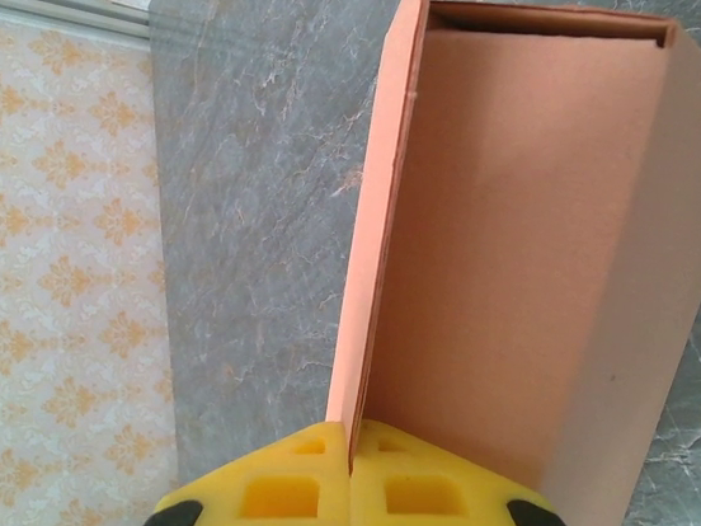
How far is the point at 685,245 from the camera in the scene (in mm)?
110

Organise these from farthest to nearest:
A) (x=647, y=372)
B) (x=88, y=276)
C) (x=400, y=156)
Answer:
(x=88, y=276) > (x=647, y=372) > (x=400, y=156)

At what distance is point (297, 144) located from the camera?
0.324 meters

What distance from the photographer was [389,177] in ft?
0.248

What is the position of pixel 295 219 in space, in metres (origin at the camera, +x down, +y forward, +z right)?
(-0.029, 0.329, -0.037)

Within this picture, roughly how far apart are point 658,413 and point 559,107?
0.378 feet

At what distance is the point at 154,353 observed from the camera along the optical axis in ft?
2.070

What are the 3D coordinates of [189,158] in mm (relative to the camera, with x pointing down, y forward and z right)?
(-105, 494, -160)

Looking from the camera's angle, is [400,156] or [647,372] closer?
[400,156]

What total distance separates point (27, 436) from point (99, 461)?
84 mm

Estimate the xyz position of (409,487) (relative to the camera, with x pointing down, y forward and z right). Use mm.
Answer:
(32, 72, 9)

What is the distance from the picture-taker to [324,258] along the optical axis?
0.303m

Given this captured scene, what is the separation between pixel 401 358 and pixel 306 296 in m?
0.235

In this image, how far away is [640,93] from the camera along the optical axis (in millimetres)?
74

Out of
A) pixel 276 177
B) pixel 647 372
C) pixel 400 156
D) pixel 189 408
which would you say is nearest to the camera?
pixel 400 156

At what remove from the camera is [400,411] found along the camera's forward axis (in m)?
0.092

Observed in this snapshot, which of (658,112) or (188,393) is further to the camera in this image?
(188,393)

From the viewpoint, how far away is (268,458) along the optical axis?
0.076m

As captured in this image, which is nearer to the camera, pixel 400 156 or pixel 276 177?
pixel 400 156

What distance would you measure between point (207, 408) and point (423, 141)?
45.2 centimetres

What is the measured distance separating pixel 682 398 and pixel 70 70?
2.308ft

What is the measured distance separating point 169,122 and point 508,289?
0.539 m

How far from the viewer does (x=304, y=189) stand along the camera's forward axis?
0.319m
